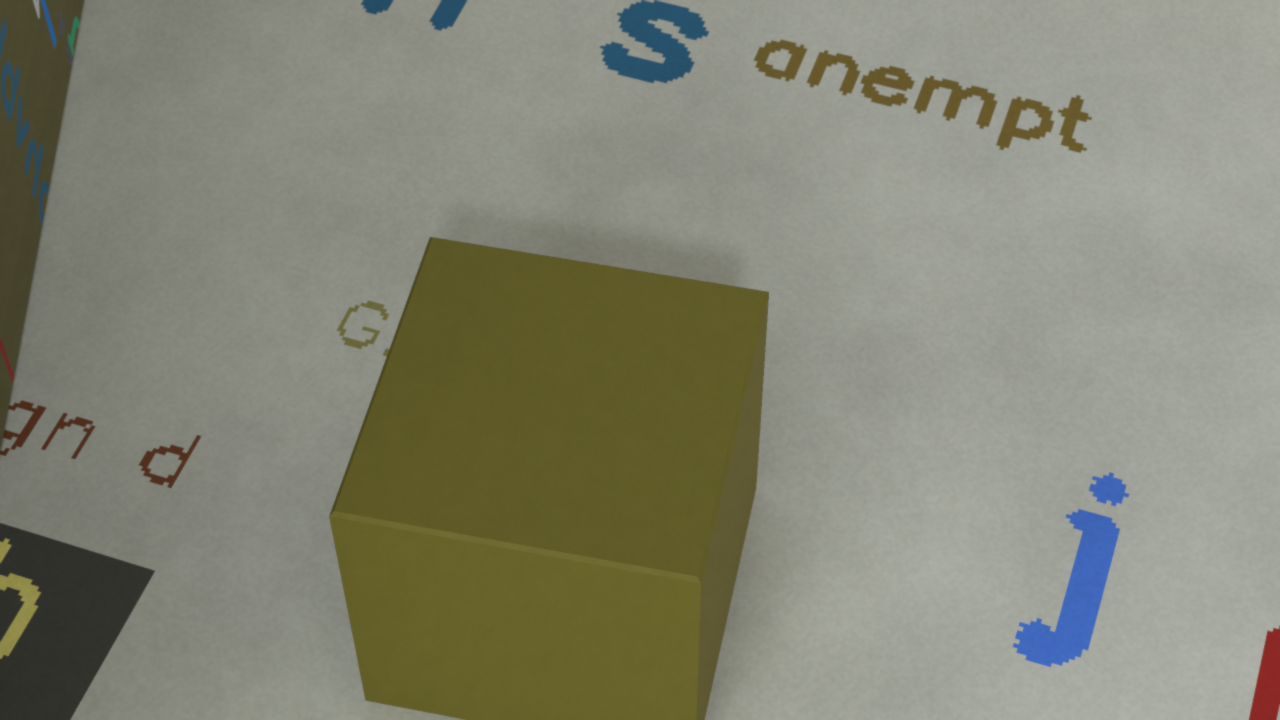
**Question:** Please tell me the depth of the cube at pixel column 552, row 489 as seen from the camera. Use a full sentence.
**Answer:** From the lens, the cube at pixel column 552, row 489 is about 26.4 cm away.

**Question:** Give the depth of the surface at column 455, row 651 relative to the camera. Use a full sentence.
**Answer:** Measured from the camera, the surface at column 455, row 651 is 28.1 cm away.

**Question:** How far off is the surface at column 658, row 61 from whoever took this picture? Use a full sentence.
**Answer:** Judging by eye, the surface at column 658, row 61 is 37.0 cm from the camera.

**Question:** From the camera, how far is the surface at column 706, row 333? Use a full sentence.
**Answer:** The distance between the lens and the surface at column 706, row 333 is 27.9 cm.

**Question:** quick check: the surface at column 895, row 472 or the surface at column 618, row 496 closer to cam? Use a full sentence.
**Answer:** Depth-wise, of the surface at column 895, row 472 and the surface at column 618, row 496, the nearer is the surface at column 618, row 496.

